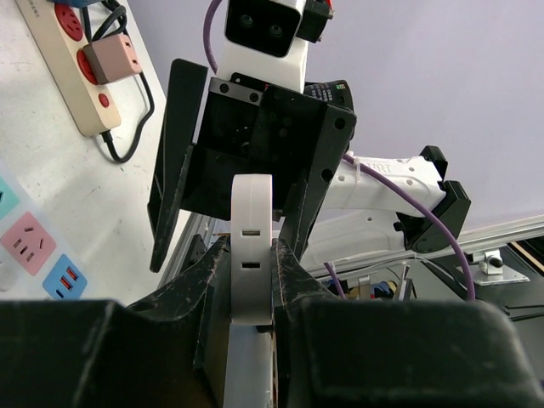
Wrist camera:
**How far sideways must you move the gripper to be aligned with the pink rectangular plug block at (27, 241)? A rough figure will do. Reply in plain English.**
Approximately 160 mm to the left.

